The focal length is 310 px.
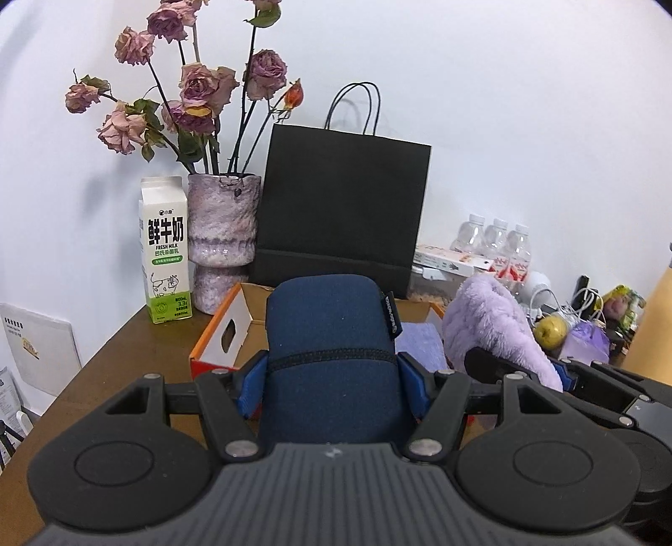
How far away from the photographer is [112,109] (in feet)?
1.558

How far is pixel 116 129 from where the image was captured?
296 millimetres

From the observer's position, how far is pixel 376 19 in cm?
45.5

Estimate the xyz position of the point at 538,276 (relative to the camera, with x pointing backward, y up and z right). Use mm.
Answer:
(-600, 10, 460)

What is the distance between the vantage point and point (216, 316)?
36.6 centimetres

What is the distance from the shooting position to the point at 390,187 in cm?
46.2

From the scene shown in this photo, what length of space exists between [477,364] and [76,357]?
0.982 metres

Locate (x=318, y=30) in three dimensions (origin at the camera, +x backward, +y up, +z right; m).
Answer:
(-0.461, 0.482, -0.031)

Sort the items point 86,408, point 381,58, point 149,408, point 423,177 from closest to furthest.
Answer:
point 149,408 < point 86,408 < point 423,177 < point 381,58

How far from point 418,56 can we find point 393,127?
16.7 cm

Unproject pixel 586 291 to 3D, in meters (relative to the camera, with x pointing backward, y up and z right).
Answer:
(-0.626, -0.028, 0.661)

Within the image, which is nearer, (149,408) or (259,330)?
(149,408)

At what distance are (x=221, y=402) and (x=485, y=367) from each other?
0.463 feet

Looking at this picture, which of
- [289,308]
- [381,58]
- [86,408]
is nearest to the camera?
[289,308]

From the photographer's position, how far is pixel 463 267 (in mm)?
484

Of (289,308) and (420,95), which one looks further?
(420,95)

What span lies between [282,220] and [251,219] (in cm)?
5.5

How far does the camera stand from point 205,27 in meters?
0.436

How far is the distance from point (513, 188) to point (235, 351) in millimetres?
629

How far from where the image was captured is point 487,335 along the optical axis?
0.526 ft

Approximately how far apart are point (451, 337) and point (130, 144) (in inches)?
17.38

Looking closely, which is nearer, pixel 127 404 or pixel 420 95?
pixel 127 404

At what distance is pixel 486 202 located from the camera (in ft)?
1.939
